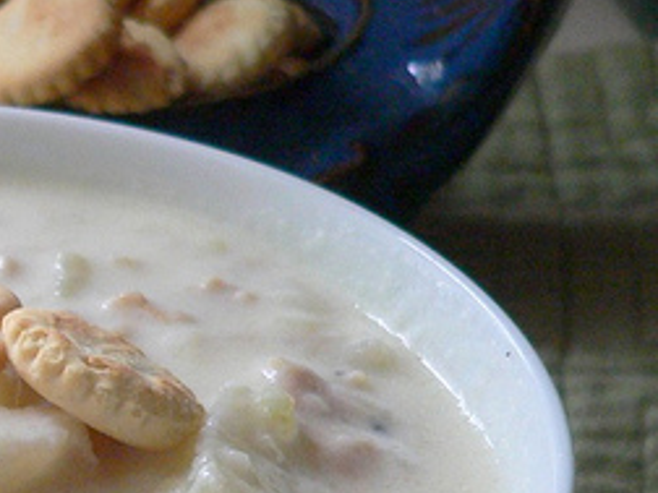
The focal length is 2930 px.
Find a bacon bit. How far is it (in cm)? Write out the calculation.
Position in the image: (335, 418)
Endpoints: (278, 361), (377, 463)
Size in pixels = sqrt((377 - 278)^2 + (463 - 361)^2) = 142 px
Real size ≈ 1.6 cm
Distance from the camera = focal length * real size / size in pixels = 2930 * 1.6 / 142 = 33.0 cm
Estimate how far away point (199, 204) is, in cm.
37.3
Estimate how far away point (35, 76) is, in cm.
41.1
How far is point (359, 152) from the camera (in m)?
0.426
